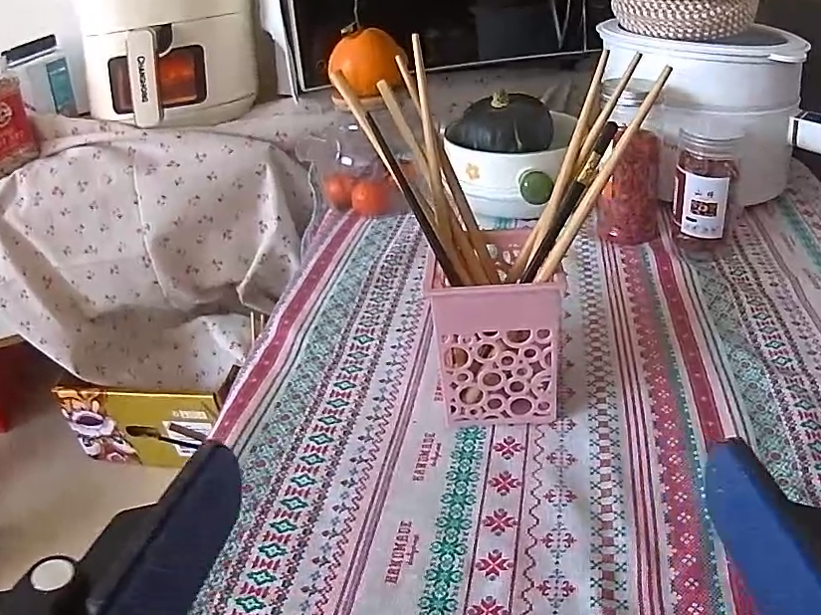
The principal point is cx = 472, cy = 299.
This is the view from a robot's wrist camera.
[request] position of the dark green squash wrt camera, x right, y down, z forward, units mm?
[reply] (27, -163, 619)
